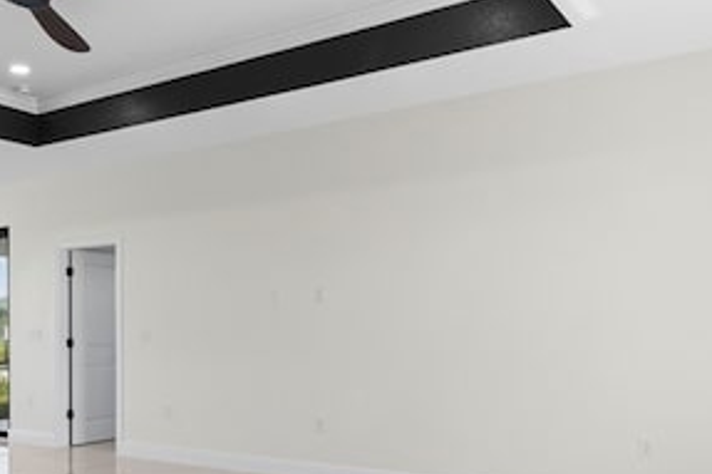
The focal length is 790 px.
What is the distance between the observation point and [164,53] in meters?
5.61

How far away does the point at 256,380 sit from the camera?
21.5 feet

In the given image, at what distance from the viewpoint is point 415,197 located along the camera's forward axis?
596 cm

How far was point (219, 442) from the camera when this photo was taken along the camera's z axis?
6670mm

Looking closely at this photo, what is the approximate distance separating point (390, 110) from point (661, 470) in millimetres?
3049

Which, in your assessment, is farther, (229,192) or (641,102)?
(229,192)

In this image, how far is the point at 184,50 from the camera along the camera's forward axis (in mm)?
5589

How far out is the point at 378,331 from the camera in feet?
19.7

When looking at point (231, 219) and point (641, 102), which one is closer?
point (641, 102)

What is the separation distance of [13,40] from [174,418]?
346 cm

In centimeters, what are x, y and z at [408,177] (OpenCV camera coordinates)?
(35, -41, 601)

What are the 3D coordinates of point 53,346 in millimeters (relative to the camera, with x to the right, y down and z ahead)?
(-3171, 1133, 7910)

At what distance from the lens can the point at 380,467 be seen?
5.86 m

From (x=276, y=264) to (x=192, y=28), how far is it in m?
2.10

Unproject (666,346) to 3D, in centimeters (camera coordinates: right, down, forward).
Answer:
(183, 68, 501)

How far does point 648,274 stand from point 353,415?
229cm

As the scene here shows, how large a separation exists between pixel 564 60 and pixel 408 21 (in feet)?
3.20

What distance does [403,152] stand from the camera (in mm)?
6047

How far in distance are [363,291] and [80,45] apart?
9.37 ft

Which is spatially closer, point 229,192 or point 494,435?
point 494,435

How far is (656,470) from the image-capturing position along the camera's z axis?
493 cm
